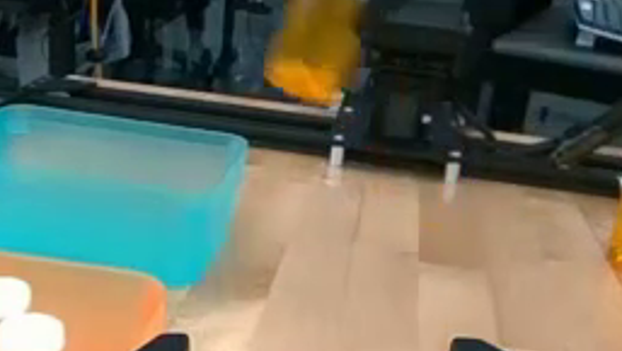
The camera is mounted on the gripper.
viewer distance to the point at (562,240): 62 cm.
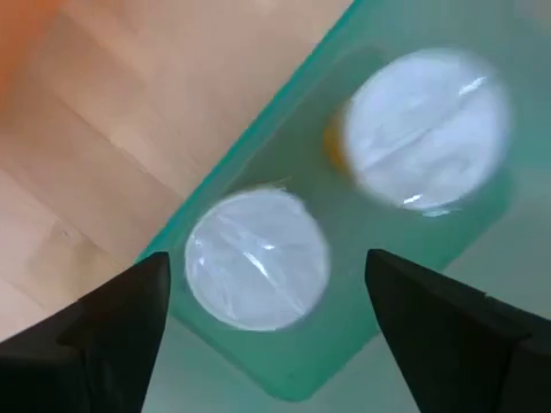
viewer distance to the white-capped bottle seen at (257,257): 12 cm.
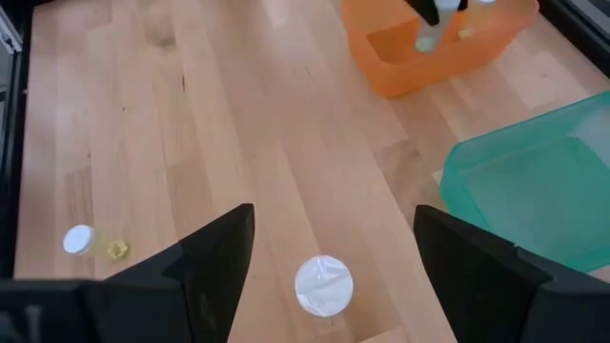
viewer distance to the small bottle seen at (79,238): 28 cm.
